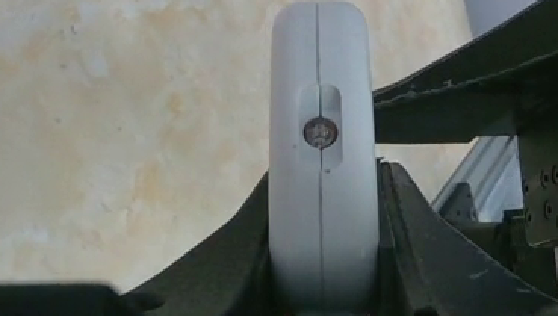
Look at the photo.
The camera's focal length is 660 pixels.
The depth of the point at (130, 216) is 0.345 m.
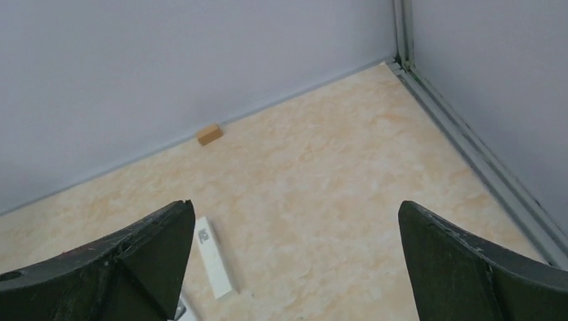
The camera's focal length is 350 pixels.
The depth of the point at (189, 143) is 0.798 m.
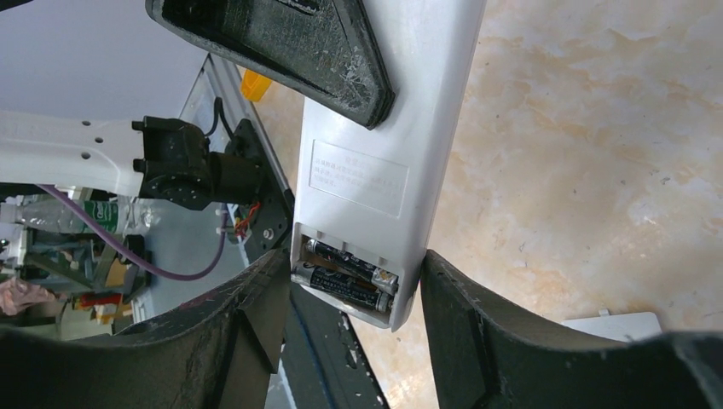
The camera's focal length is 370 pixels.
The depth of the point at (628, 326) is 0.205 m.
